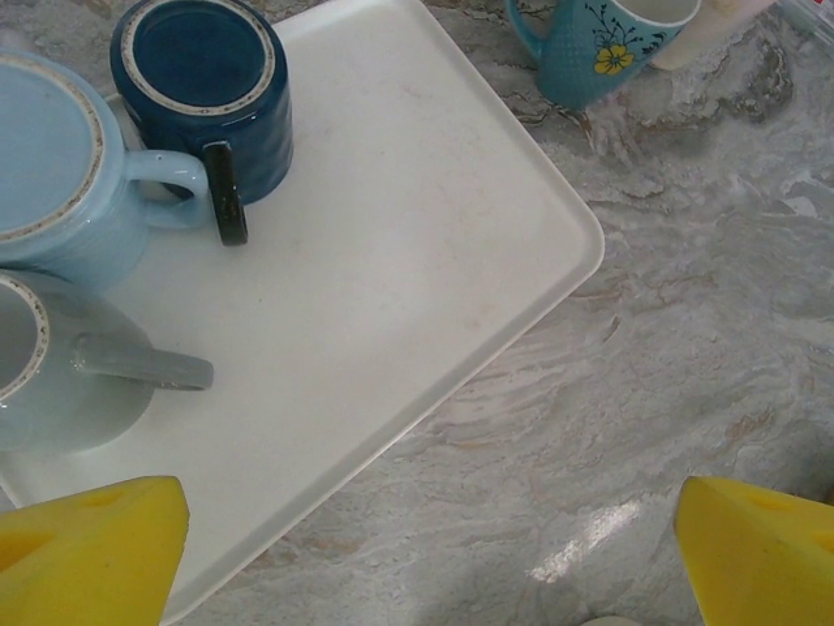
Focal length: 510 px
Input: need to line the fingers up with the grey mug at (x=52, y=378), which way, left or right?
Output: left
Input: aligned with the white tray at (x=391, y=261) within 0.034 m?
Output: no
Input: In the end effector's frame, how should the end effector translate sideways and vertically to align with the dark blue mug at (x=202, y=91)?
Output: left by 11.0 cm; up by 6.3 cm
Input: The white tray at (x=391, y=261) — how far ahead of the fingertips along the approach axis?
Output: 25.1 cm
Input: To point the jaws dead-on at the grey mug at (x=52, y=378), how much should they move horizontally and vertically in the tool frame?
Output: left by 14.2 cm; down by 3.2 cm
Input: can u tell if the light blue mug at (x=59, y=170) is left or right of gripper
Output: left
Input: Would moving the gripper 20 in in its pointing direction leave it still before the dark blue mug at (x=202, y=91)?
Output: no
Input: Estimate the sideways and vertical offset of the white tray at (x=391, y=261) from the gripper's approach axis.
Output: left by 2.5 cm; down by 4.3 cm
